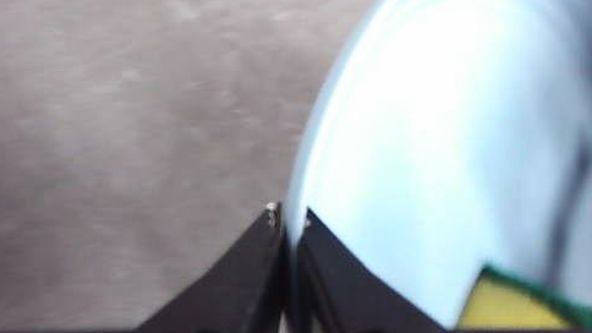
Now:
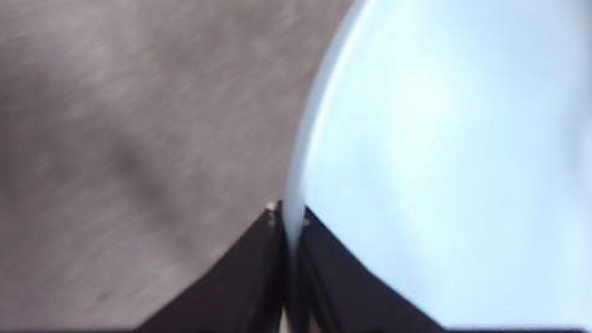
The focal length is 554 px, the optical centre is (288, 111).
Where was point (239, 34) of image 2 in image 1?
[175, 123]
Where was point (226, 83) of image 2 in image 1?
[163, 174]
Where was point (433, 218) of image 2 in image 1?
hidden
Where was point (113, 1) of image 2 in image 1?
[45, 108]
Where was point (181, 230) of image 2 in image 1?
out of view
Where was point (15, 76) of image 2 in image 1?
out of view
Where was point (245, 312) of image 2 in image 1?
on the gripper
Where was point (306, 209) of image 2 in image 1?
on the gripper
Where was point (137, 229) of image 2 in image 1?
out of view
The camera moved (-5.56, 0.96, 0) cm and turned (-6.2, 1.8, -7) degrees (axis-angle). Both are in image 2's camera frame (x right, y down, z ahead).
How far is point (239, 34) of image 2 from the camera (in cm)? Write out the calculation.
Same point in image 1: (175, 123)
Lens distortion: small
Without the rotation = (175, 123) rotated by (6.2, -1.8, 7) degrees = (159, 48)
Shift in x = 159 - 239 = -80 px
Pixels from centre = 159 - 288 = -129 px
Depth = (focal length · move right - pixels from centre · move ahead) / shift = (554 · (-5.56) - (-129) · 0) / (-80) = (-3080.24 - 0) / (-80) = -3080.24 / (-80) = 38.5 cm
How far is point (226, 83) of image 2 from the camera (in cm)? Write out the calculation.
Same point in image 1: (163, 174)
Lens distortion: small
Without the rotation = (163, 174) rotated by (6.2, -1.8, 7) degrees = (142, 97)
Shift in x = 142 - 226 = -84 px
Pixels from centre = 142 - 288 = -146 px
Depth = (focal length · move right - pixels from centre · move ahead) / shift = (554 · (-5.56) - (-146) · 0) / (-84) = (-3080.24 - 0) / (-84) = -3080.24 / (-84) = 36.7 cm
